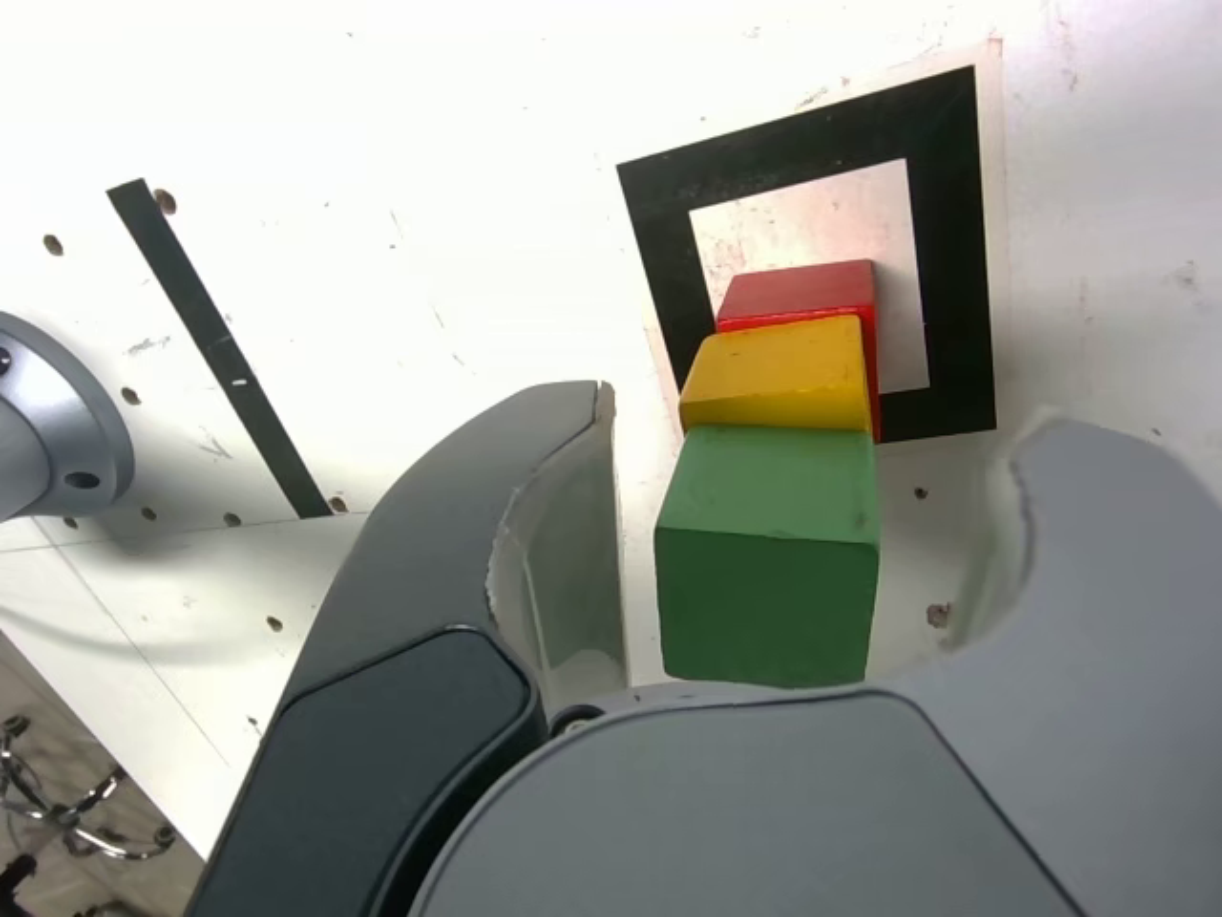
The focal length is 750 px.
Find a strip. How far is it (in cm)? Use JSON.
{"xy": [134, 201], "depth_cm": 27.2}
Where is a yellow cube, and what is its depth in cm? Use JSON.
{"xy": [795, 373], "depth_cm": 16.7}
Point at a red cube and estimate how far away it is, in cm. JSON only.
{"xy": [795, 295], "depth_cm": 20.2}
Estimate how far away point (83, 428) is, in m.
0.33
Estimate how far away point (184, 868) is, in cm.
234.2
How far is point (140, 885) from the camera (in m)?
2.49
